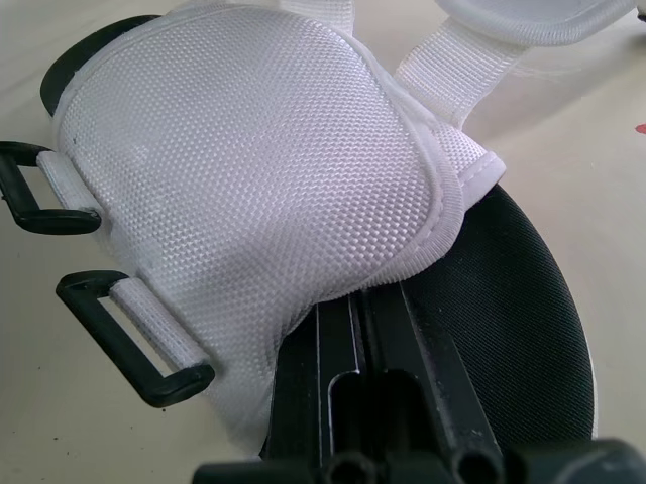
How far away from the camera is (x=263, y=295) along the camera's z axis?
0.071 m

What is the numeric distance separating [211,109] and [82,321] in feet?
0.167

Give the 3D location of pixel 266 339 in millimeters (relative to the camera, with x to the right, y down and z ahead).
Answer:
(-11, 17, 71)

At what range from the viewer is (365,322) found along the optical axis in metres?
0.066

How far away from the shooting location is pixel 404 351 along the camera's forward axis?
0.202 feet

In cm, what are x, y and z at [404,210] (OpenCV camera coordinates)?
(1.5, -0.6, 7.4)

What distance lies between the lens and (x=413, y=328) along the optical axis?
0.064 m

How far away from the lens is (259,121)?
0.277 feet

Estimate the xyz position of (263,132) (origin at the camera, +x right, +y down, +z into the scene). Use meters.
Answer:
(-0.013, -0.024, 0.083)

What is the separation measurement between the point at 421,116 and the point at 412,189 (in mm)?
25

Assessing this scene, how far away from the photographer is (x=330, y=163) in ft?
0.257

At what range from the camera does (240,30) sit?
0.315ft

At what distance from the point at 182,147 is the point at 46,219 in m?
0.032

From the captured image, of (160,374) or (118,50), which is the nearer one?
(160,374)

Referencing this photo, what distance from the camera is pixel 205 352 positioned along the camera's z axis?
0.076 meters

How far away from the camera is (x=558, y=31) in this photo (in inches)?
3.87

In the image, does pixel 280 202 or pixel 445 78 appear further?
pixel 445 78

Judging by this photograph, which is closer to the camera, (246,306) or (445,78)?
(246,306)

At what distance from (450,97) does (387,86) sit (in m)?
0.020

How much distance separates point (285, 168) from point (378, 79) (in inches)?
1.45
